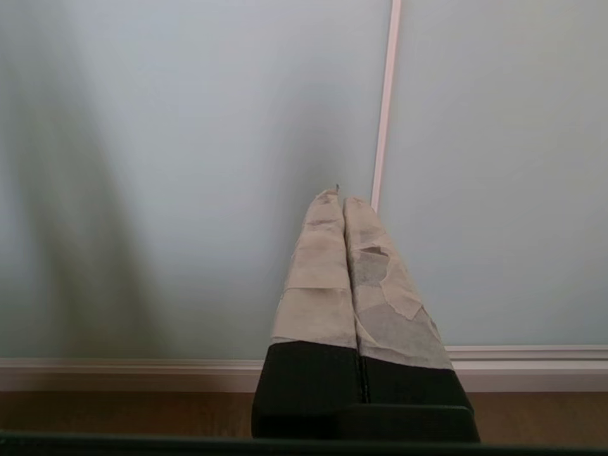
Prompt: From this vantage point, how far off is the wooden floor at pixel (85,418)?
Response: Around 33.8 inches

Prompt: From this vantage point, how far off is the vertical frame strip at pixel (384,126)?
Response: Around 24.1 inches

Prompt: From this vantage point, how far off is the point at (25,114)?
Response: Around 23.8 inches

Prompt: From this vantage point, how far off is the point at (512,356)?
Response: Around 33.9 inches

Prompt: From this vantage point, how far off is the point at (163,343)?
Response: Around 33.4 inches

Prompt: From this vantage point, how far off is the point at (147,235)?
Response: Around 28.1 inches

